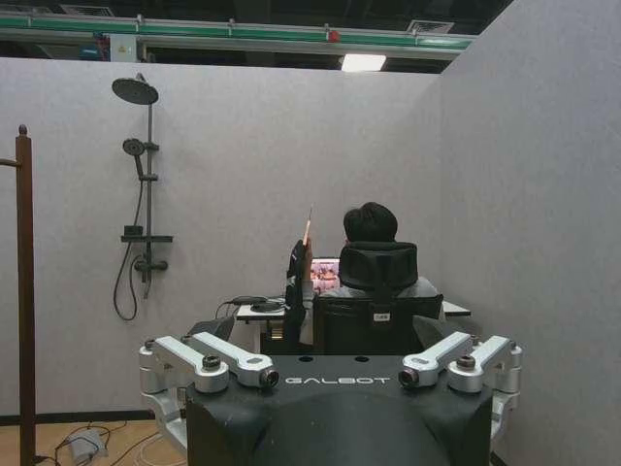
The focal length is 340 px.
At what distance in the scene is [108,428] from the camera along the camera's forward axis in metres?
1.81

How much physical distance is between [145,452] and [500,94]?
249.3cm

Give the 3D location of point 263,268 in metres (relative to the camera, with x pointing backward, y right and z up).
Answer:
(-2.031, -0.282, -0.294)

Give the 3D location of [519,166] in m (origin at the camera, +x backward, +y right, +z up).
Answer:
(-1.527, 0.954, 0.242)

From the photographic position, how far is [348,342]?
1.12 meters

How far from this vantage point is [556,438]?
4.303ft

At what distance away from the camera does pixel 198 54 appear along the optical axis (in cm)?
366.0

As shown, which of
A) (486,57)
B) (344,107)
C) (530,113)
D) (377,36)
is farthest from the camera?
(377,36)

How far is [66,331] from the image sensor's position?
1860 mm

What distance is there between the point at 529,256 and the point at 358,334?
896 mm

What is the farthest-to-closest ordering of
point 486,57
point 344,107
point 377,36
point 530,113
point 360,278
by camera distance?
point 377,36 → point 344,107 → point 486,57 → point 530,113 → point 360,278

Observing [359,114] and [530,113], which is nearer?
[530,113]

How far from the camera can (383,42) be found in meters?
3.22

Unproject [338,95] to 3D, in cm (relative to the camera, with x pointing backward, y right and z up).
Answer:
(-213.9, 17.7, 78.8)

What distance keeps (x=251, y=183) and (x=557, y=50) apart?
1.57 metres

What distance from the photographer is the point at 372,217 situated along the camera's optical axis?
118.4 centimetres

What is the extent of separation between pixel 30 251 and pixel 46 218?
2.579 ft

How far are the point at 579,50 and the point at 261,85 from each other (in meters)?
1.55

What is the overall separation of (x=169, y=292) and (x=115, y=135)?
96.3cm

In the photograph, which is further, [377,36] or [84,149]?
[377,36]

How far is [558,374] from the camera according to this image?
1.30 meters

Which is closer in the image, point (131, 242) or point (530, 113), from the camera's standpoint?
point (530, 113)

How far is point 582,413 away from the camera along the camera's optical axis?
3.948 ft
